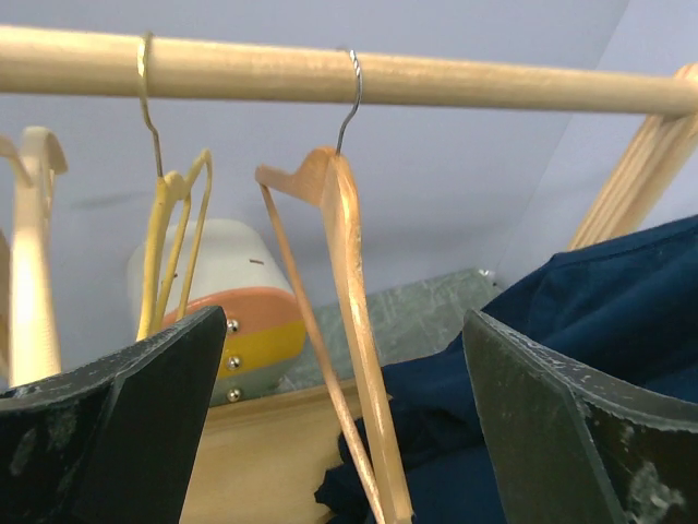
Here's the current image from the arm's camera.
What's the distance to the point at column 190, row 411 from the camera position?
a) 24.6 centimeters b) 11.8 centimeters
b)
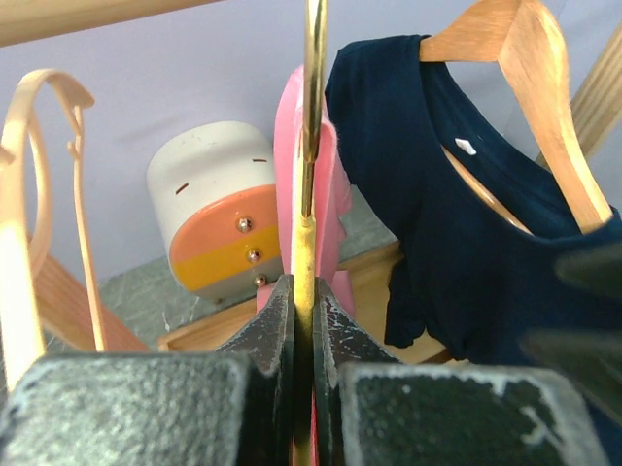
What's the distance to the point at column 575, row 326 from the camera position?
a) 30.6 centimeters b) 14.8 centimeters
a)
